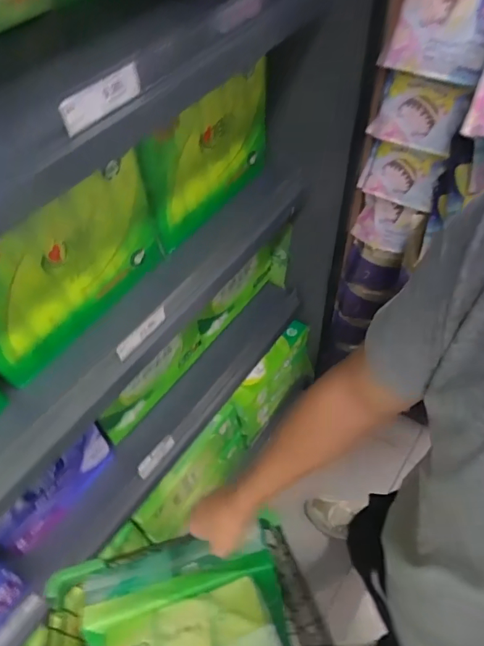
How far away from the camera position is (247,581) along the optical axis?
607 mm

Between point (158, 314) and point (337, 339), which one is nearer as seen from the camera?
point (158, 314)

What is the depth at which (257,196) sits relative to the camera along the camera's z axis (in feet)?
2.985

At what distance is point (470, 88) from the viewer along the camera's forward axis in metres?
0.689

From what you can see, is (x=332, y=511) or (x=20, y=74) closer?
(x=20, y=74)

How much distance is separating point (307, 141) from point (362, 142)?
11.2 cm

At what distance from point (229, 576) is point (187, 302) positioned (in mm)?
408

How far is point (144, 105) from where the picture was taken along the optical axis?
50.1 centimetres

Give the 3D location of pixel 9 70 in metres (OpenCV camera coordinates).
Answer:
(-0.316, -0.343, 0.624)

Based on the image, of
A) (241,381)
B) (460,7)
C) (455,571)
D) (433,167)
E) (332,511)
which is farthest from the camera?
(332,511)

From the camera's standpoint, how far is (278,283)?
4.161 ft

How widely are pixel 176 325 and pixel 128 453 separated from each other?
360 millimetres

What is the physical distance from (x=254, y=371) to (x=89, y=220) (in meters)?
0.667

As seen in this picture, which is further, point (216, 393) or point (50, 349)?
point (216, 393)

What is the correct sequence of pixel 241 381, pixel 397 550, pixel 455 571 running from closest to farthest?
pixel 455 571 → pixel 397 550 → pixel 241 381

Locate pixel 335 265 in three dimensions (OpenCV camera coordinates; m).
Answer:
(0.233, -0.144, 1.145)

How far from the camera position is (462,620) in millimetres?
338

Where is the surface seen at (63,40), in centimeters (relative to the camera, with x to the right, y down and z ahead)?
(-26.5, -41.9, 68.1)

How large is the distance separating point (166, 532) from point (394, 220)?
880 mm

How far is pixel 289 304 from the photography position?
115.4 cm

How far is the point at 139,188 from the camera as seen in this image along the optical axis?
2.318 ft

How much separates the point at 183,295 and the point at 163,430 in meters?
0.405

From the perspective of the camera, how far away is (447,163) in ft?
2.639
